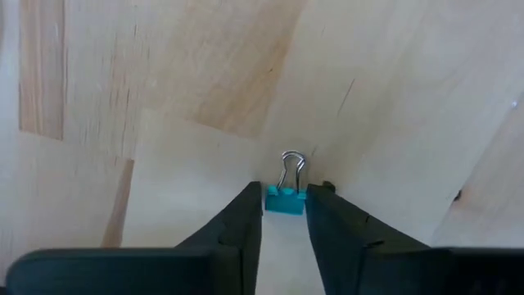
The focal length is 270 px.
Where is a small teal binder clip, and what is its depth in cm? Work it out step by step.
Pixel: (284, 197)
Opposite edges: (283, 212), (293, 151)
Size in the image = √((293 - 283)² + (212 - 151)²) = 62 px
True size ≈ 2.3 cm
Depth = focal length × true size / size in the image = 270 × 2.3 / 62 = 10.0 cm
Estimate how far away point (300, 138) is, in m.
0.10
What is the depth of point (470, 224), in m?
0.12
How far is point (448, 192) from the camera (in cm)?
11.0
